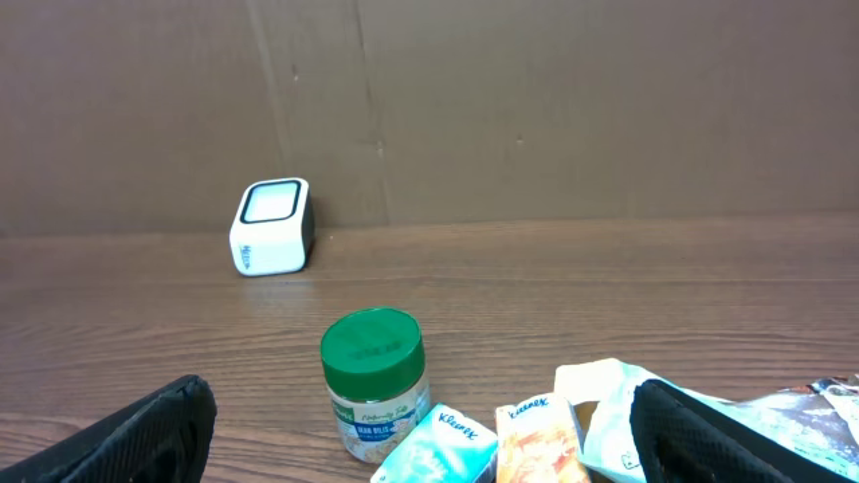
Q1. The green lid seen at (371, 348), left or right of the fingertips, and how much?
A1. Left by 3.4 cm.

Q2. What advance is still needed to bring the fingertips level with the orange packet seen at (534, 423)?
A2. 12.7 cm.

Q3. Is 8.1 cm more than the distance from the fingertips to the teal packet seen at (446, 454)?
A3. No.

